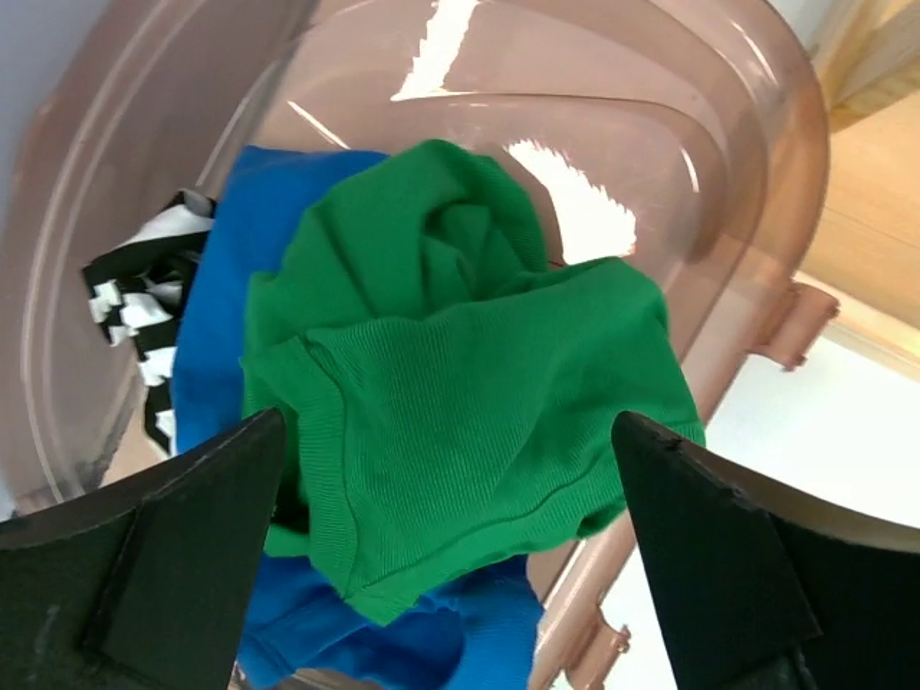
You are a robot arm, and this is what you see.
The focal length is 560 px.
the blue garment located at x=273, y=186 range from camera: 12.3 in.
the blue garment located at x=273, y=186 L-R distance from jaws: Left by 4.1 in.
